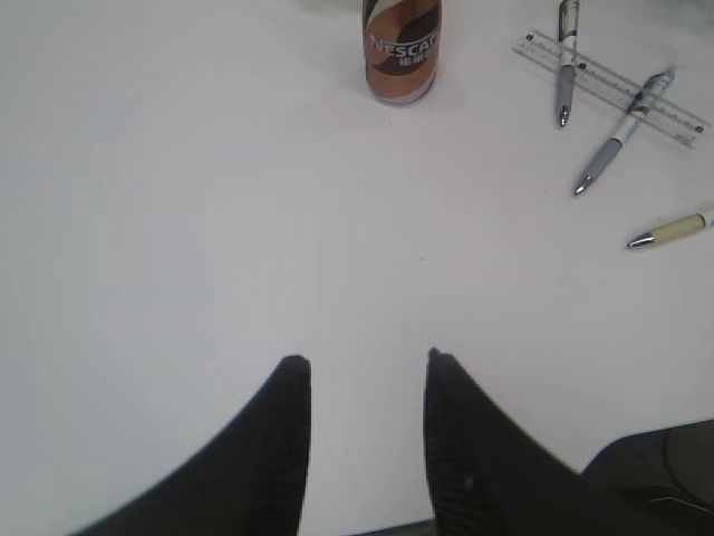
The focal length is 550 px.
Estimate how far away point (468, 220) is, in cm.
40.9
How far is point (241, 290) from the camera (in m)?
0.397
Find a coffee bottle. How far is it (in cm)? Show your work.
Location: (402, 51)
Opposite edges: (364, 52), (438, 52)
Apparent span = 438 − 364 = 74 px
Actual span ≈ 5.6 cm
Depth = focal length × actual span ÷ apparent span = 550 × 5.6 ÷ 74 = 41.6 cm
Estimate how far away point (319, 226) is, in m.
0.414
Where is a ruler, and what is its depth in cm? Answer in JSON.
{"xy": [614, 78], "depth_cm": 45.2}
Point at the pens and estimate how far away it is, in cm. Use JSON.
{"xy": [623, 130], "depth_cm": 42.4}
